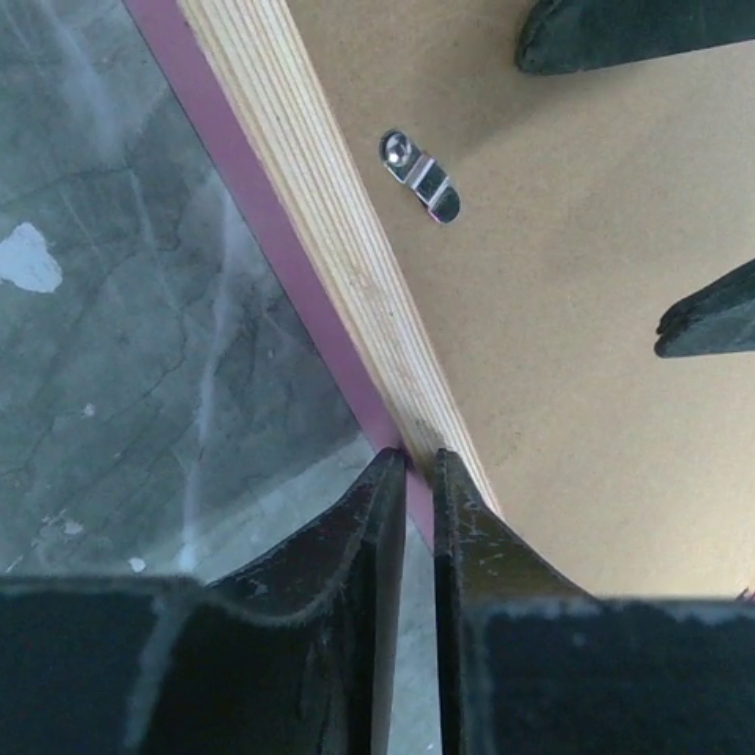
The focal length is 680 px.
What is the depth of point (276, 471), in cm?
14.7
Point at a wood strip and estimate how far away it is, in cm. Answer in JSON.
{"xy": [246, 32], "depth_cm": 10.1}
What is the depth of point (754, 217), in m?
0.234
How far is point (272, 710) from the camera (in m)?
0.050
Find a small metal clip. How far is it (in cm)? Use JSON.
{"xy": [408, 164], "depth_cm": 13.5}
